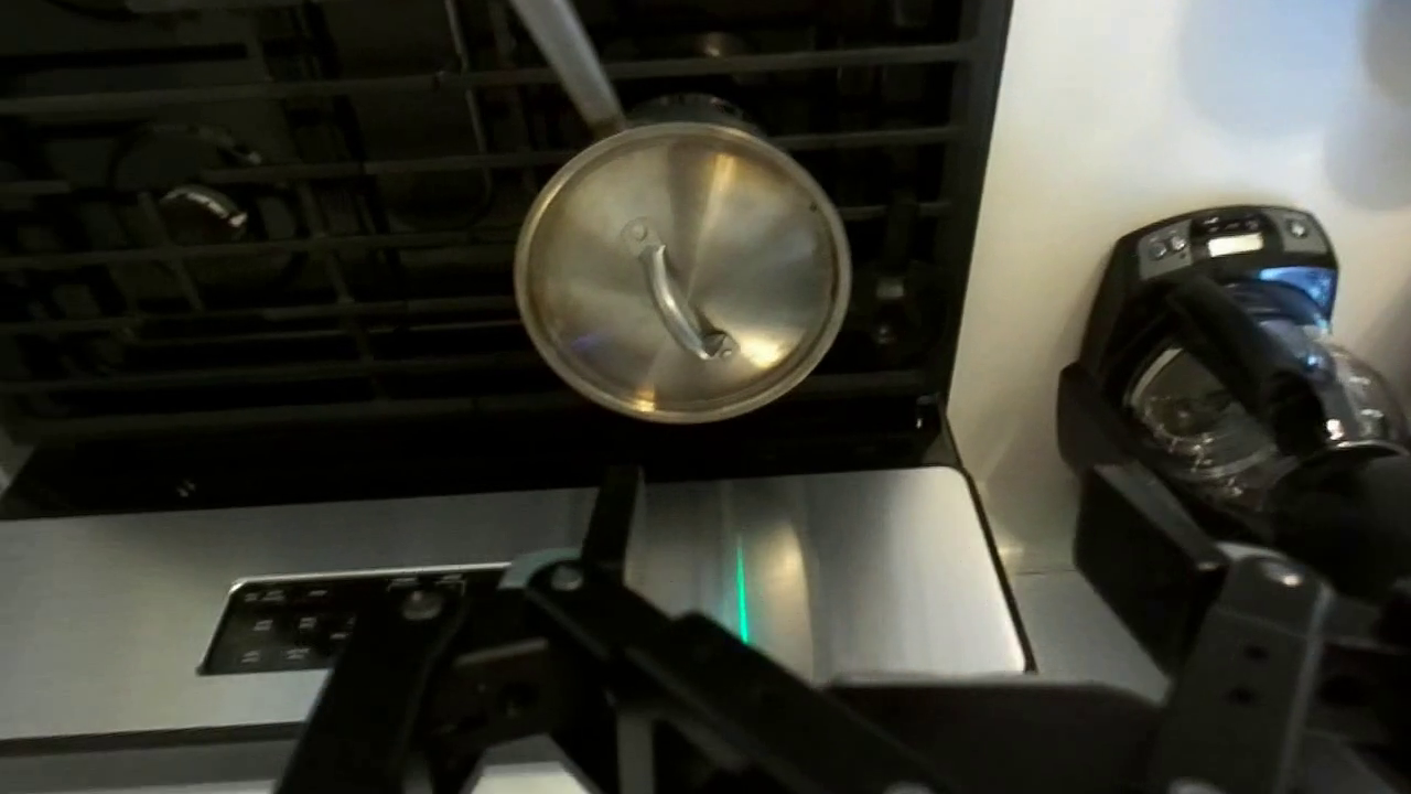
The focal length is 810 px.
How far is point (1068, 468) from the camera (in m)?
0.711
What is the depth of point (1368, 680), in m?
0.112
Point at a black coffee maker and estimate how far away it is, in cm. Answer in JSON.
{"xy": [1224, 376], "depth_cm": 52.3}
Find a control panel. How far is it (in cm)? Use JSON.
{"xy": [292, 622], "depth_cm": 51.7}
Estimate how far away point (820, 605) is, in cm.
51.3
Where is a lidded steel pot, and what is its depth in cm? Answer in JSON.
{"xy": [750, 254], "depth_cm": 46.1}
